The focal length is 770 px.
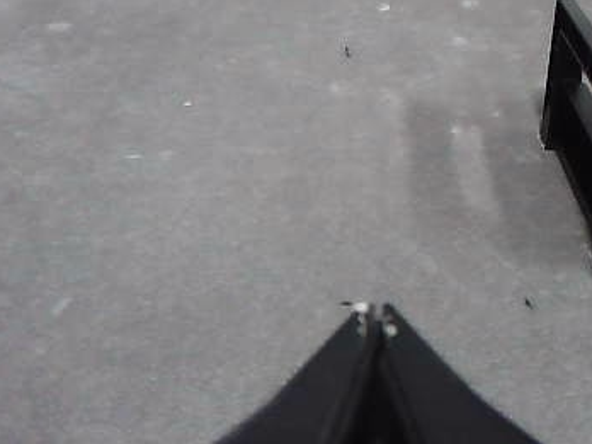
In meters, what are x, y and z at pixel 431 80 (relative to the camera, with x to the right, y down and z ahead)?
(0.083, -0.087, 0.464)

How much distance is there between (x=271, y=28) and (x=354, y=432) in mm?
476

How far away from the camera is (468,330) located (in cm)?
29.3

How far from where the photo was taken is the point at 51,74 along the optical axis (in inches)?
19.88

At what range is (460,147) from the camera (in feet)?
1.309

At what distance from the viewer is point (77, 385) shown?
0.289 meters

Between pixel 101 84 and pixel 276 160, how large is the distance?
0.489 feet

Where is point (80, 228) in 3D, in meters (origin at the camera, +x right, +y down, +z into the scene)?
(-0.097, 0.003, 0.365)

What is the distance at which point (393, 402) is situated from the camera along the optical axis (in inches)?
3.95

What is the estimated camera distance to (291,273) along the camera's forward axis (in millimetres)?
329

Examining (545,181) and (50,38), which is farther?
(50,38)

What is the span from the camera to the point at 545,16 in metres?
0.538

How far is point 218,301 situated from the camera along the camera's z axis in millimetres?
318

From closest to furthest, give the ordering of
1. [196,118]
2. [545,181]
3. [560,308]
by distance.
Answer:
[560,308]
[545,181]
[196,118]

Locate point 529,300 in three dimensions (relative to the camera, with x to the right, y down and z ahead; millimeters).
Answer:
(93, 32, 304)

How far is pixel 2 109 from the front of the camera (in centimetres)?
46.9

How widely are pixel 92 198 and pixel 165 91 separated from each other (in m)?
0.114

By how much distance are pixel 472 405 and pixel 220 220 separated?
10.81 inches

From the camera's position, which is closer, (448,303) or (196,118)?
(448,303)

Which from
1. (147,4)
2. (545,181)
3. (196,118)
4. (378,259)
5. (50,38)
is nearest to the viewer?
(378,259)

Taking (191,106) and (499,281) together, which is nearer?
(499,281)

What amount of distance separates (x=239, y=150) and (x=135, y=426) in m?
0.178
